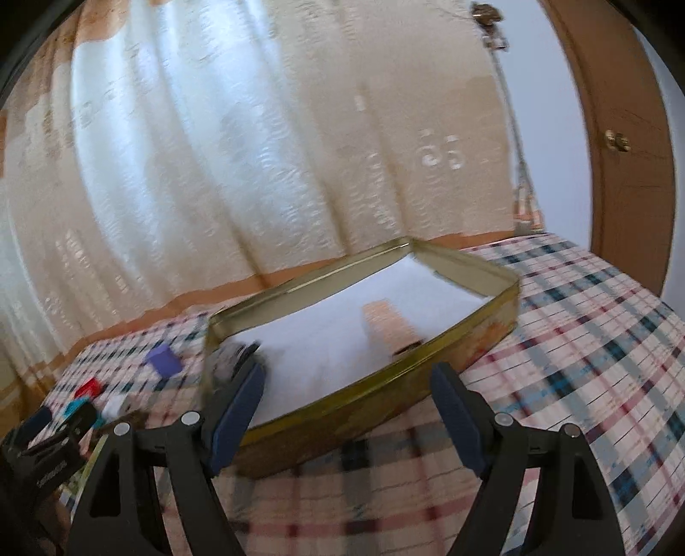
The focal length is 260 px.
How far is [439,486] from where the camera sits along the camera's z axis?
4.72 inches

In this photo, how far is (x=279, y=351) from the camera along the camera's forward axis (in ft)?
0.895

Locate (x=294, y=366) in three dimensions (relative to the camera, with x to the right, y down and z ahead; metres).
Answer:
(-0.050, 0.071, 0.248)

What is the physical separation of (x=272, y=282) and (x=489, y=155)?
16.12 inches

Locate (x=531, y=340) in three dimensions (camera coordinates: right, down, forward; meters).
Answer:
(0.174, 0.043, 0.199)

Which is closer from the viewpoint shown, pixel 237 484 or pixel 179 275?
pixel 237 484

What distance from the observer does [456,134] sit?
302mm

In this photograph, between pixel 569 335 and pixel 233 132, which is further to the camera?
pixel 233 132

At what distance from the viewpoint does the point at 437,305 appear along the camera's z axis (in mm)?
281

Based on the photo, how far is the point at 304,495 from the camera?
13.5cm

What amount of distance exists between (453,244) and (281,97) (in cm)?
34.3

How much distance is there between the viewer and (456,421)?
0.079 meters

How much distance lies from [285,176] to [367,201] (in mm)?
121

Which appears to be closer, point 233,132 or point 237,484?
point 237,484

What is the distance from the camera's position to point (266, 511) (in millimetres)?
124

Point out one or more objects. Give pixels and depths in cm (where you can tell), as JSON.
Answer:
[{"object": "tin", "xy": [384, 385], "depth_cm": 15.8}, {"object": "wooden door", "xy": [630, 149]}]

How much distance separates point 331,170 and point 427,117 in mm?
159

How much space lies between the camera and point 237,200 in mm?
357
